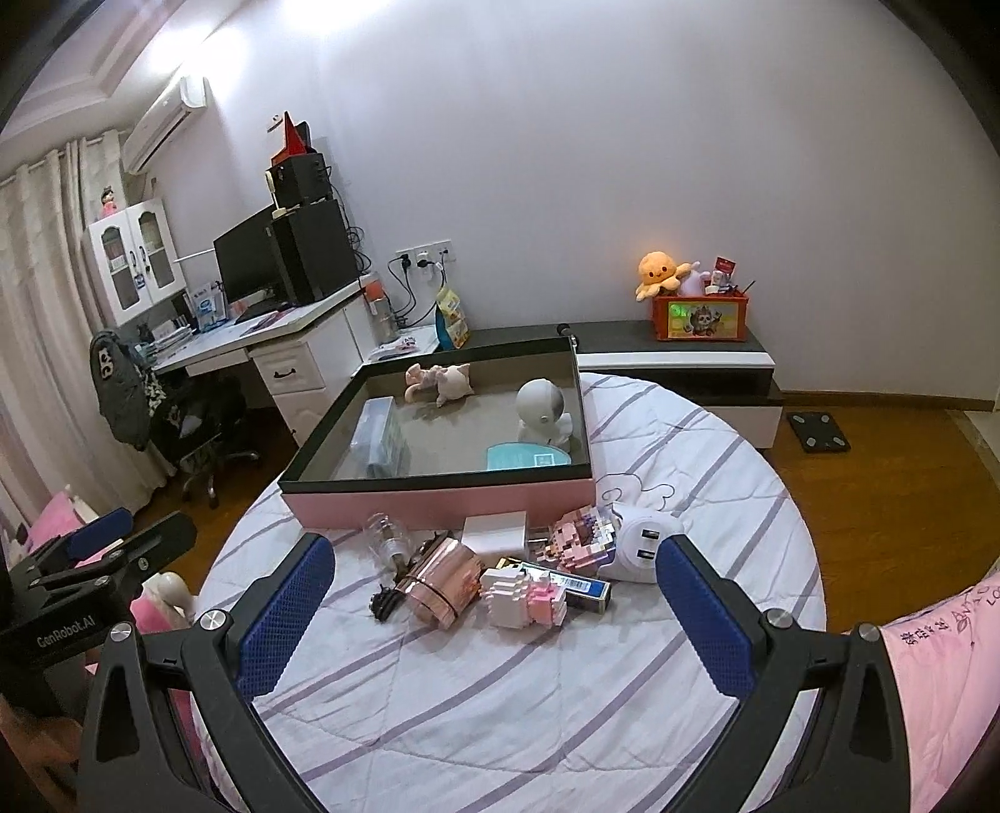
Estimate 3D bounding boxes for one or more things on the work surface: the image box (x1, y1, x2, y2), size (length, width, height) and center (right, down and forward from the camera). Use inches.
pink building block toy: [480, 568, 566, 629]; [2.1, 1.2, 1.4]; [0.6, 4.8, 8.7] in
rose gold cylinder: [398, 538, 485, 629]; [2.1, 1.3, 1.4]; [-1.4, 4.8, 9.3] in

